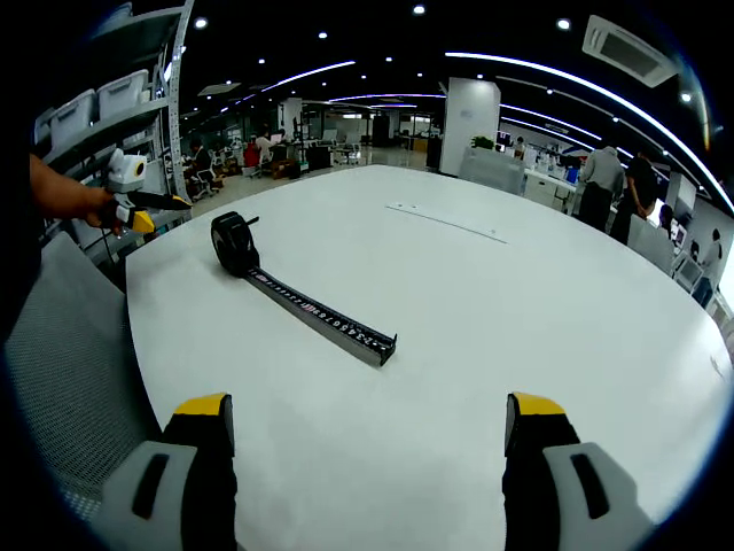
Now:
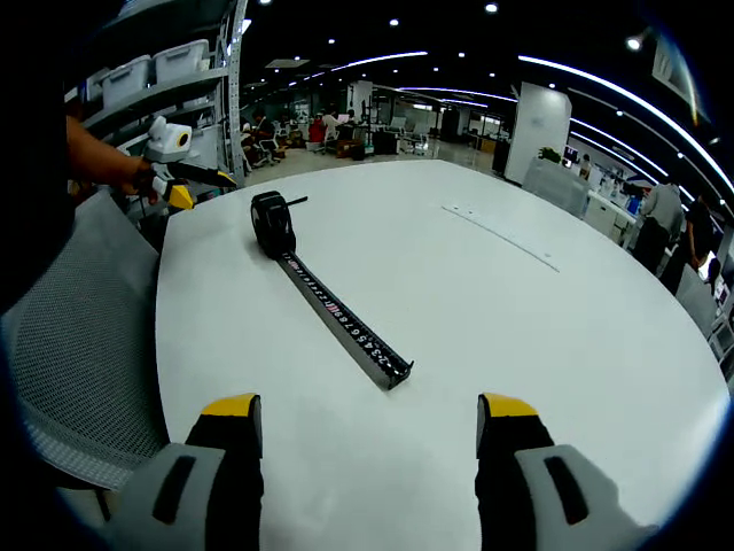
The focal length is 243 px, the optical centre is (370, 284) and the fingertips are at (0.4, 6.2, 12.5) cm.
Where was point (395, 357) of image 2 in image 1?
[378, 336]
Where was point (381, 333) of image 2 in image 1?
[360, 320]
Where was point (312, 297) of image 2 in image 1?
[286, 303]
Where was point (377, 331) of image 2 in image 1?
[356, 318]
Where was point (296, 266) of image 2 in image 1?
[264, 279]
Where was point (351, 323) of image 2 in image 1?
[330, 316]
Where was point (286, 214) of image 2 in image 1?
[246, 231]
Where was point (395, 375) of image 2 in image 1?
[383, 351]
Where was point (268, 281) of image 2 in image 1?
[238, 297]
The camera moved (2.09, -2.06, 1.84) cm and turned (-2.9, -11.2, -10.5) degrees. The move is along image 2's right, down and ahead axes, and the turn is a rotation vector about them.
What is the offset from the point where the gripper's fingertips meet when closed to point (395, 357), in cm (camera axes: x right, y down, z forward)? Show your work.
Same point in image 1: (378, 336)
Lens distortion: too large to triangulate
Estimated depth ≈ 20.1 cm
Right of the camera ≈ 2.1 cm
Down from the camera ≈ 6.3 cm
Offset = (right, down, depth) - fingertips = (2.1, 6.3, 20.1) - (0.4, 6.2, 12.5) = (1.7, 0.1, 7.6) cm
Would closing now pinch that exact spot? no
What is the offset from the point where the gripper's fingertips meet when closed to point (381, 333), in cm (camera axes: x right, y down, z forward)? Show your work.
Same point in image 1: (360, 320)
Lens distortion: small
Corrected for the turn = (360, 320) rotated by (2.9, 11.2, 10.5) degrees = (402, 310)
Parallax in y = 310 - 333 = -23 px
Pixels from centre = 310 - 284 = 26 px
Depth = (focal length · move down - pixels from centre · move ahead) / parallax = (243 · (-2.06) - 26 · 1.84) / (-23) = (-500.58 - 47.84) / (-23) = -548.42 / (-23) = 23.8 cm
Right of the camera = (x - centre x) · depth / focal length = (381 - 370) · 23.8 / 243 = 1.1 cm
Down from the camera = (y - centre y) · depth / focal length = (333 - 284) · 23.8 / 243 = 4.8 cm
Offset = (right, down, depth) - fingertips = (1.1, 4.8, 23.8) - (0.4, 6.2, 12.5) = (0.7, -1.4, 11.3) cm
Would closing now pinch that exact spot? no
